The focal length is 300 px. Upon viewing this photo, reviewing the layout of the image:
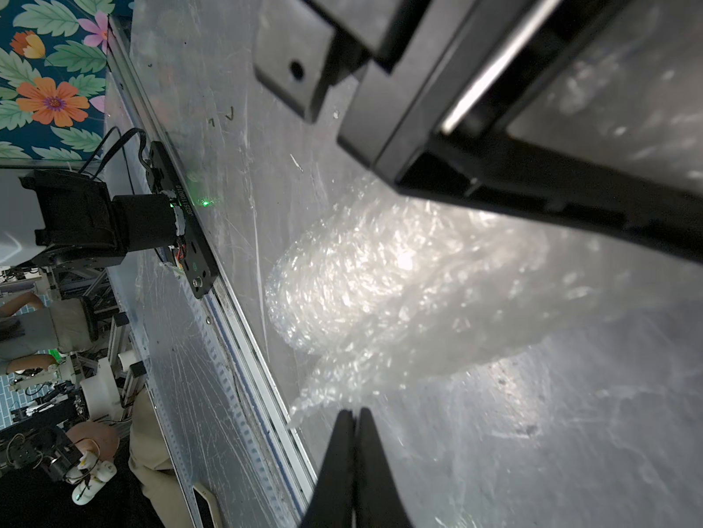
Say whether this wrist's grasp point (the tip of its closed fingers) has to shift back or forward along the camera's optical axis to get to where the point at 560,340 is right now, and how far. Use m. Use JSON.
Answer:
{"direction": "forward", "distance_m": 0.044}

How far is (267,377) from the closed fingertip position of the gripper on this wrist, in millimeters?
251

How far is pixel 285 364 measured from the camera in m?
0.295

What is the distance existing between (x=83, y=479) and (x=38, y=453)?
94 mm

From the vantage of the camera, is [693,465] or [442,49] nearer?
[442,49]

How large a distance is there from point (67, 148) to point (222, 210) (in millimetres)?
554

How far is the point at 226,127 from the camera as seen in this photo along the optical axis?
0.945 feet

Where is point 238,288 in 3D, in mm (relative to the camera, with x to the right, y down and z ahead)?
(-129, 26, 333)

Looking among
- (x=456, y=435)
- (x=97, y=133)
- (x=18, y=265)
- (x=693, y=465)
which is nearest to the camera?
(x=693, y=465)

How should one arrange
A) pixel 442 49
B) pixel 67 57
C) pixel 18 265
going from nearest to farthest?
pixel 442 49, pixel 18 265, pixel 67 57

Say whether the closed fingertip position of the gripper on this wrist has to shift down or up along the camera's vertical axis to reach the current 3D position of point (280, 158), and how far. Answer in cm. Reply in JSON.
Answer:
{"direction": "up", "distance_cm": 13.1}

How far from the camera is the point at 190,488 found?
23.25 inches

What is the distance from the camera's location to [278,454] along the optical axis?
0.331 metres

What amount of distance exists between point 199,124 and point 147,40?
175 millimetres

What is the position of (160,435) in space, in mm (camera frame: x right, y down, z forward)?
(-495, 413, 757)

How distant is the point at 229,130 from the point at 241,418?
0.320 meters

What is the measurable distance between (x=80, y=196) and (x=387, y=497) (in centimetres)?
37.9

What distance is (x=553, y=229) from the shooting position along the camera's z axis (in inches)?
2.83

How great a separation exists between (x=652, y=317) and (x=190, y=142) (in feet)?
1.377

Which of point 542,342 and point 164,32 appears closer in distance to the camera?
point 542,342

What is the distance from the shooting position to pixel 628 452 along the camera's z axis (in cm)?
13.2

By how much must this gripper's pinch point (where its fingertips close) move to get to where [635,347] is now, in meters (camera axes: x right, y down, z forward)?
(0.118, -0.017, 0.028)

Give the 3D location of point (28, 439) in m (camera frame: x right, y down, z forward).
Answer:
(-0.616, 0.311, 0.551)

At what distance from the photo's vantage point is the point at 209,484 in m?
0.503

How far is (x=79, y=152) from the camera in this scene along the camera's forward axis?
0.614 m

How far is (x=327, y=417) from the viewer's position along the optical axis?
267 millimetres

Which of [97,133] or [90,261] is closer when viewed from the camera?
[90,261]
